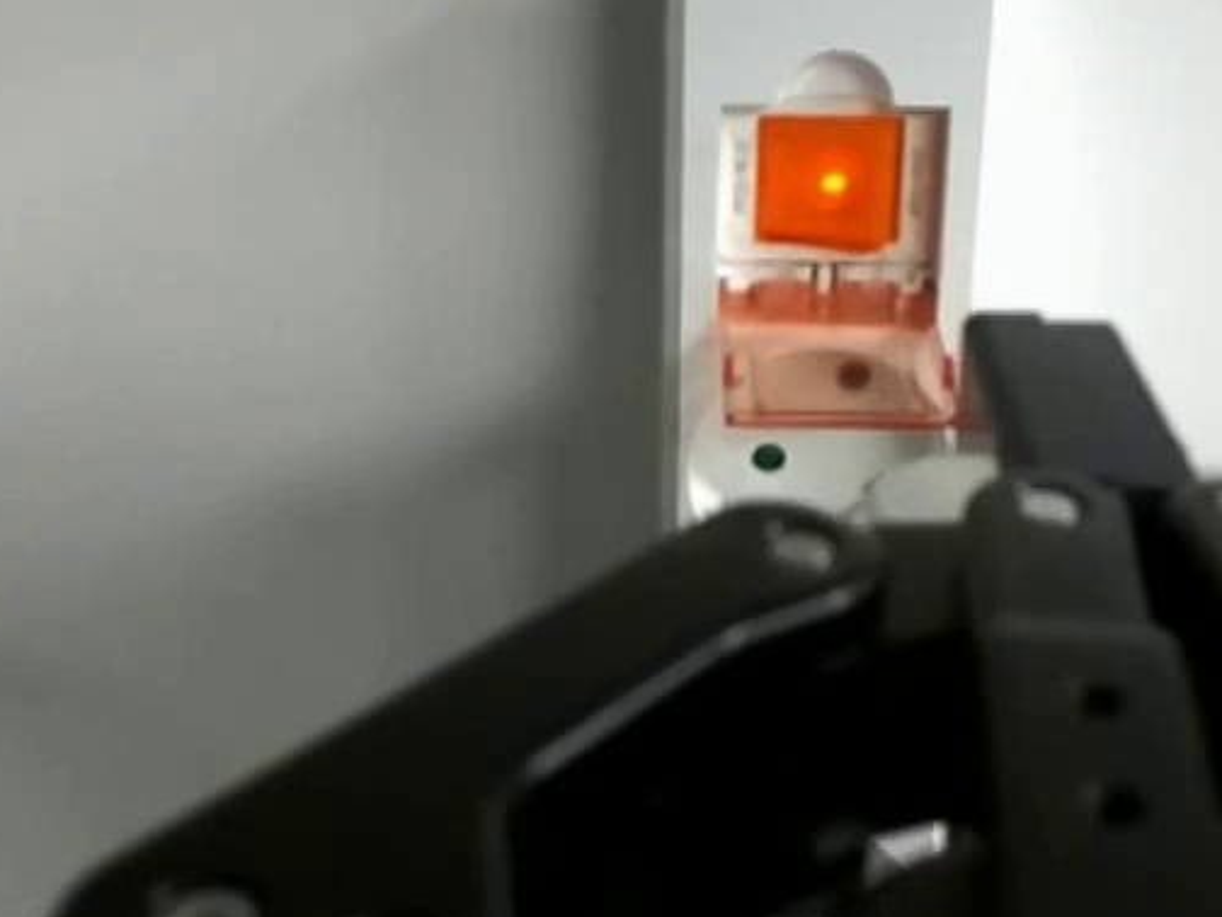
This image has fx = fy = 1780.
Q: Tell me if the orange switch is wider than 40 mm.
A: no
Q: Could you estimate how far the orange switch is from the camera?
A: 269 mm
